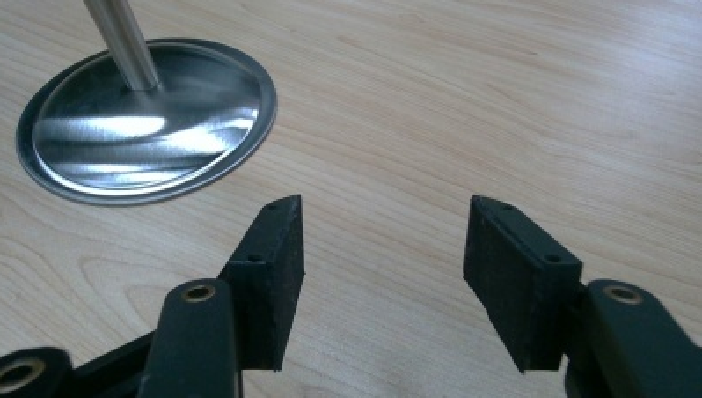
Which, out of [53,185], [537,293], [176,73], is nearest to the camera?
[537,293]

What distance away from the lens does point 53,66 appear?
25.6 centimetres

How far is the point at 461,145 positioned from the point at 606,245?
0.09 meters

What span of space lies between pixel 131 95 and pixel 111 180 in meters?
0.06

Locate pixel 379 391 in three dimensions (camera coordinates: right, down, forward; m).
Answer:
(0.011, 0.075, 0.148)

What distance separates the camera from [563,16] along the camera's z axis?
32.8 cm

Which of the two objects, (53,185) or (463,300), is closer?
(463,300)

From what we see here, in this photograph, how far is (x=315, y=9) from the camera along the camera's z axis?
0.32 m

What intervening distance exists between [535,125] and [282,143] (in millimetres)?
160

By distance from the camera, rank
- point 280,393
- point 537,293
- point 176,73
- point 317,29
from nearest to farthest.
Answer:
point 537,293 < point 280,393 < point 176,73 < point 317,29

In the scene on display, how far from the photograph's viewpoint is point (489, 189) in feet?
0.69

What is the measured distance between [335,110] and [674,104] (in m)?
0.24

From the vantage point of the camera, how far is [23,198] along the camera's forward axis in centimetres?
19.3

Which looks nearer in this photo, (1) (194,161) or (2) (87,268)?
(2) (87,268)

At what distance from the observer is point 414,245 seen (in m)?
0.19

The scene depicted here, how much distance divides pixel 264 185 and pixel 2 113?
169 millimetres

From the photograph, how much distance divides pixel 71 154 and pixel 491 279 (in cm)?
22.2

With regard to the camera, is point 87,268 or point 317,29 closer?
point 87,268

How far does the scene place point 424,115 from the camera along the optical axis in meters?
0.24

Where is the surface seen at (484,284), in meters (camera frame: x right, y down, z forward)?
(0.033, 0.021, 0.093)

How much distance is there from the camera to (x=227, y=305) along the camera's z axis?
0.06 meters

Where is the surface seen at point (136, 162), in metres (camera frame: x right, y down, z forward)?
(-0.115, -0.019, 0.205)

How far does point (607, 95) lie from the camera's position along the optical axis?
0.27 m
